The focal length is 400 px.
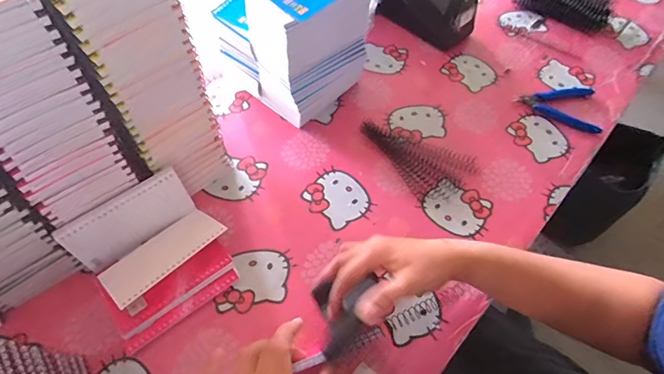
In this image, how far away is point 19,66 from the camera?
0.307 m

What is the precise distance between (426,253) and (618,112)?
0.437 metres

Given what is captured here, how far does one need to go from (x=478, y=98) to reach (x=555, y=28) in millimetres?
222

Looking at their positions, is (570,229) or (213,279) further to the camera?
(570,229)

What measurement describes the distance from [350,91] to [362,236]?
0.811 feet

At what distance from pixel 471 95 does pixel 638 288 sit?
35.3 cm

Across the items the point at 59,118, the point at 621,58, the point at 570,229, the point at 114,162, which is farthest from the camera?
the point at 570,229

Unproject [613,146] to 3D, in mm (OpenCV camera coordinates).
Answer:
(881, -126, 1264)

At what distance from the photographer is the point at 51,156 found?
0.363m

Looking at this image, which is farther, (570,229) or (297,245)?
(570,229)

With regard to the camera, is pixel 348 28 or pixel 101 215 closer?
pixel 101 215

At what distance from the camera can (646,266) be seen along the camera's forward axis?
132.9cm

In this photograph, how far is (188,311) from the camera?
436 millimetres

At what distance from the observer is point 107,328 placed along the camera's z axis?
0.435 m

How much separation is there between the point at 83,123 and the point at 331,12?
28.8cm

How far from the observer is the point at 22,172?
1.158 feet

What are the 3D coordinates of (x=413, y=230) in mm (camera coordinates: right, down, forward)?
(100, 53, 495)

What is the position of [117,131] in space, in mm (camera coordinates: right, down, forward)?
(-207, -54, 388)

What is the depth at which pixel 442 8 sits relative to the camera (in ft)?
2.059

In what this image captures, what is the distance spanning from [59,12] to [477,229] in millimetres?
469

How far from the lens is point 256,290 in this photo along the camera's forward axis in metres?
0.456

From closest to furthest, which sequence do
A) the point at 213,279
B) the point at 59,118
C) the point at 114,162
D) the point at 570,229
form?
the point at 59,118 < the point at 114,162 < the point at 213,279 < the point at 570,229

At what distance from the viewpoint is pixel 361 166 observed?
548mm
